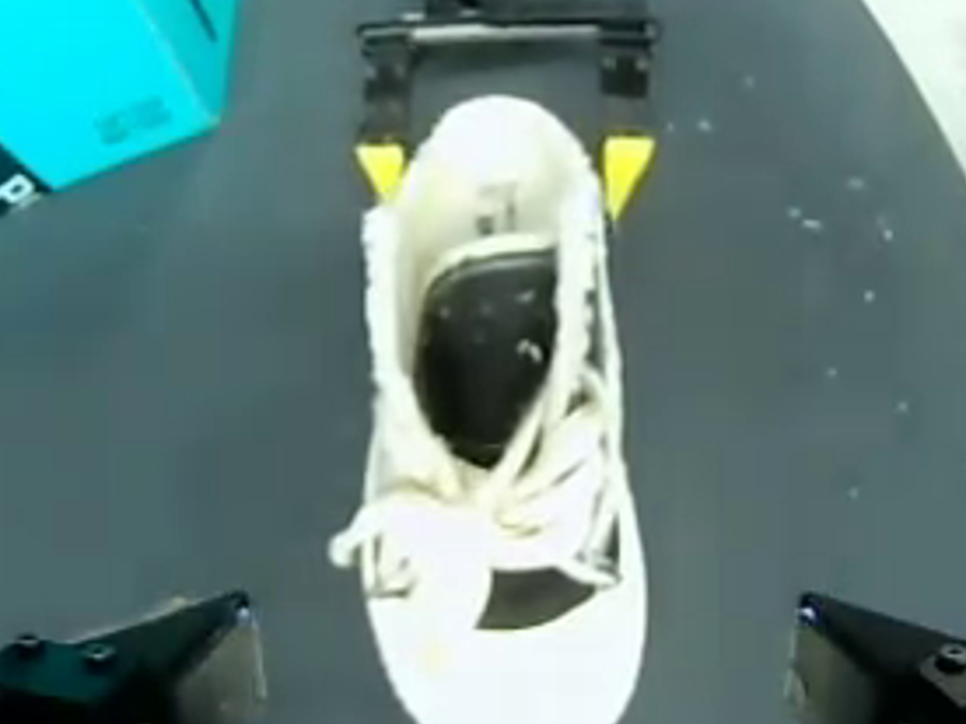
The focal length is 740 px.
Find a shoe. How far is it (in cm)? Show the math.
Pixel: (495, 533)
Endpoints: (371, 448), (622, 421)
Apparent size = sqrt((622 - 371)^2 + (448 - 421)^2) = 252 px
Real size ≈ 7.6 cm
Distance = focal length * real size / apparent size = 740 * 7.6 / 252 = 22.3 cm
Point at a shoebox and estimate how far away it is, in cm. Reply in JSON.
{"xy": [36, 36], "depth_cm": 29.8}
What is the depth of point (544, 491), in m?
0.21
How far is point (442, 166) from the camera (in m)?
0.30
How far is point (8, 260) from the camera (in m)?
0.38
